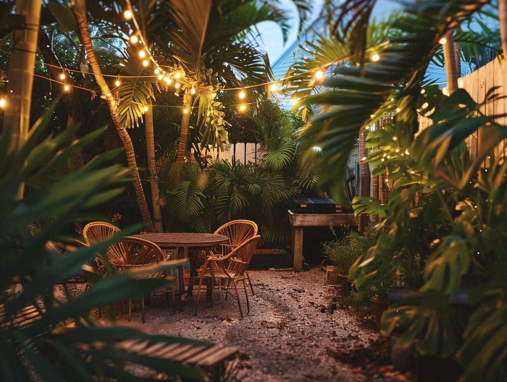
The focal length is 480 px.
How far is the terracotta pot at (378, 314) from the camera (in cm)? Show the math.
Edge pixels: (386, 300), (377, 329)
Actual size ~ 22.4 cm
Apparent size = sqrt((386 - 377)**2 + (329 - 300)**2) = 30 px
Depth = focal length * actual size / apparent size = 480 * 22.4 / 30 = 358.4 cm
